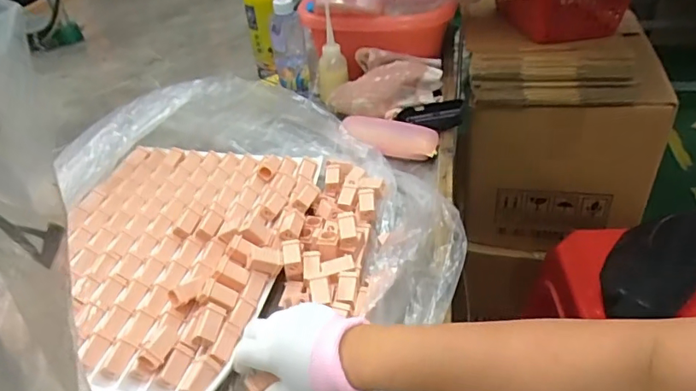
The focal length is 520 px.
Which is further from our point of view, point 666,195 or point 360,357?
point 666,195

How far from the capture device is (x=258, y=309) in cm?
53.0

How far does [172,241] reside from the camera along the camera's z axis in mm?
603

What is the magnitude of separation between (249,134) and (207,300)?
320 mm

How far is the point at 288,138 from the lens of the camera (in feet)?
2.547

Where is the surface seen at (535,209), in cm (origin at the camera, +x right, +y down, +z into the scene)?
(35.0, 2.7, 96.8)

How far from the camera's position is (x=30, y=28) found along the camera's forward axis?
123.7cm

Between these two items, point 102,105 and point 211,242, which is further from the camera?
point 102,105

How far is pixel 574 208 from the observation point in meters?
0.953

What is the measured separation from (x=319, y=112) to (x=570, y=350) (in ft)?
1.605

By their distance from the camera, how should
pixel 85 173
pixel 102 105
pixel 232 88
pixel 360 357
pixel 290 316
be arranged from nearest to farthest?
pixel 360 357 → pixel 290 316 → pixel 85 173 → pixel 232 88 → pixel 102 105

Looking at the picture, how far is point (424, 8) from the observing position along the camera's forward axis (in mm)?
862

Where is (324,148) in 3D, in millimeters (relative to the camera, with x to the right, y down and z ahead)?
(-35, -68, 760)

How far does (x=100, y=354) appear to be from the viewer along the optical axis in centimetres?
48.8

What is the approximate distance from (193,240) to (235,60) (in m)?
0.688

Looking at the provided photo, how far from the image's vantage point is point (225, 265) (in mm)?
534

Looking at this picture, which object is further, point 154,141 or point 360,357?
point 154,141

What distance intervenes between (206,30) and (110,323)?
0.952 meters

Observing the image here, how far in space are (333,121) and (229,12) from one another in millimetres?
808

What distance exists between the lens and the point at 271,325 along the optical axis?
45.0 cm

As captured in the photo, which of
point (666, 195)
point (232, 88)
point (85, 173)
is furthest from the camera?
point (666, 195)

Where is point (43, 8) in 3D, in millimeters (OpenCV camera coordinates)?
(-726, -444, 1254)

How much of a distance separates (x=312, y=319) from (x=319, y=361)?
0.173 ft
